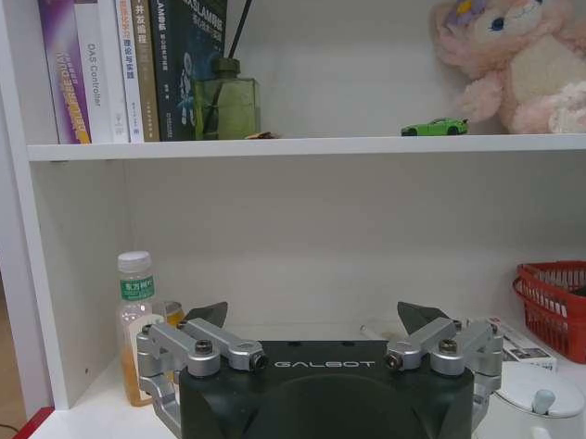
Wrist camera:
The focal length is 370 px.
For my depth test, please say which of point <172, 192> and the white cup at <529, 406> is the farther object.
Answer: point <172, 192>
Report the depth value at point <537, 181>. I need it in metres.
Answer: 0.665 m
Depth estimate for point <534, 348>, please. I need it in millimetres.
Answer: 559 mm
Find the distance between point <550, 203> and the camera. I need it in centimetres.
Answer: 67.2 cm
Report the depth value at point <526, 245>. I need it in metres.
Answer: 0.687 m
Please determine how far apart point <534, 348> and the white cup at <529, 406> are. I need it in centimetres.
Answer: 28.0 cm
